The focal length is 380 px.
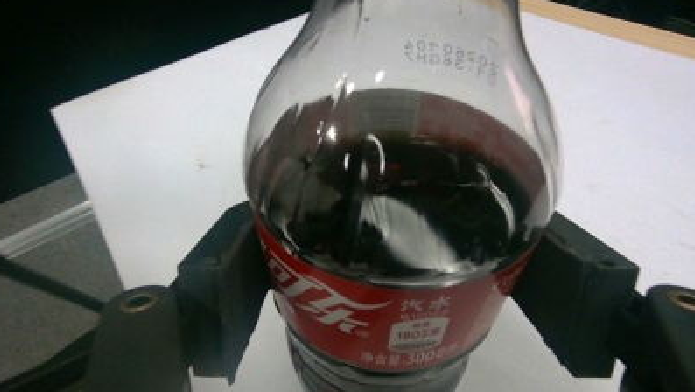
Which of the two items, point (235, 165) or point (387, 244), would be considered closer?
point (387, 244)

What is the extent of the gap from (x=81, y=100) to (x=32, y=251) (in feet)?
3.246

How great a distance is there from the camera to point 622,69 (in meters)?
0.349

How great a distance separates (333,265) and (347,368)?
0.096 ft

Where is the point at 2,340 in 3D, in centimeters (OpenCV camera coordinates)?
(-83.6, 35.1, 92.3)

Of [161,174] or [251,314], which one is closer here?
[251,314]

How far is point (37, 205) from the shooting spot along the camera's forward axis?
48.39 inches

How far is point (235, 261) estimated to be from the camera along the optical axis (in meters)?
0.077

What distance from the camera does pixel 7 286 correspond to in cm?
103.1

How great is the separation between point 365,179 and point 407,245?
0.014m

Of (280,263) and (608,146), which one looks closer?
(280,263)

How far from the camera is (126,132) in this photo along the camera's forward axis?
35.0cm

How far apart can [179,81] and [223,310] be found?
0.396 meters

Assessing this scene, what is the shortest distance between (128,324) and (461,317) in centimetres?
5.8

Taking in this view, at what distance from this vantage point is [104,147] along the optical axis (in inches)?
13.25

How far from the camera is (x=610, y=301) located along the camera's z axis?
7.2 cm

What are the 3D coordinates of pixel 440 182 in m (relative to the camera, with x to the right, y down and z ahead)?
(0.017, -0.002, 0.071)

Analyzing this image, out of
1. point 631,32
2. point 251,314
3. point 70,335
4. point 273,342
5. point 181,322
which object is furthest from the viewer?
point 70,335

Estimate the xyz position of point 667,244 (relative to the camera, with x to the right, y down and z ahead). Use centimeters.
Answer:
(18.7, 2.8, 21.8)

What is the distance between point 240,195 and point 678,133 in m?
0.330

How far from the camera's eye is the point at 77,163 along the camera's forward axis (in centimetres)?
32.6

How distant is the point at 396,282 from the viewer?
0.211 ft

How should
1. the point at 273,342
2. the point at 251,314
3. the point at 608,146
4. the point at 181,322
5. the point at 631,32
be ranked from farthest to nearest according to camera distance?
1. the point at 631,32
2. the point at 608,146
3. the point at 273,342
4. the point at 251,314
5. the point at 181,322
